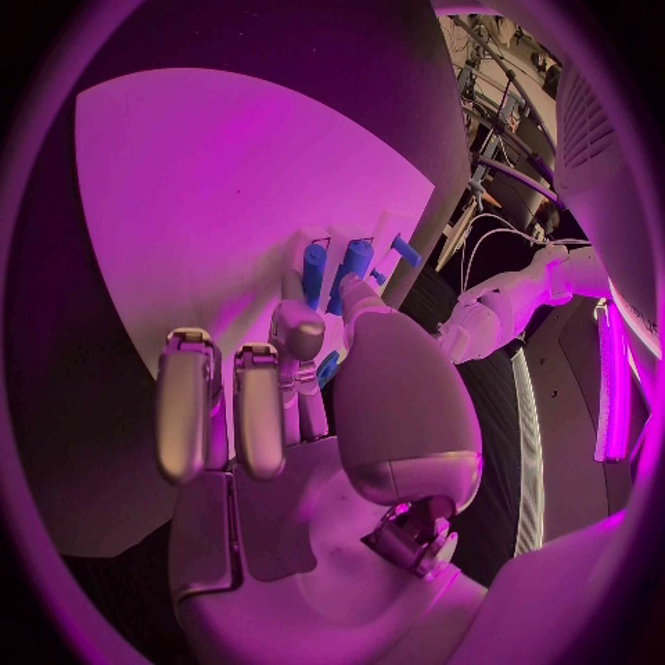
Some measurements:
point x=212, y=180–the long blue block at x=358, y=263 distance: 112 millimeters
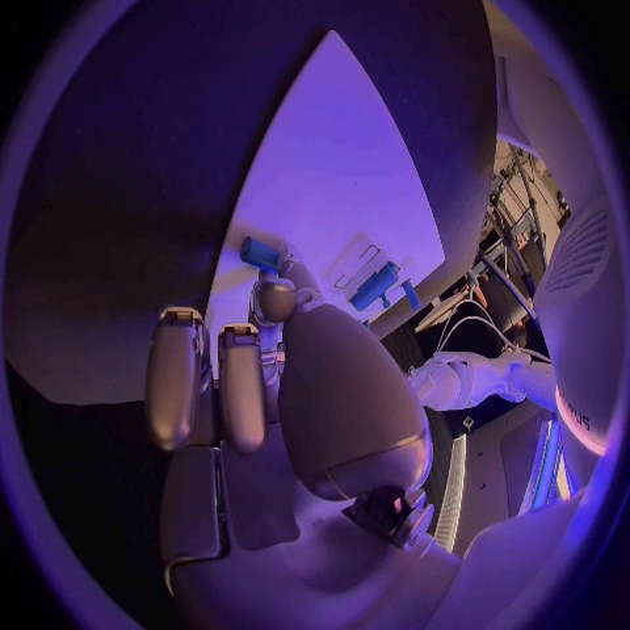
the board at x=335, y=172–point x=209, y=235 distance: 87 millimeters
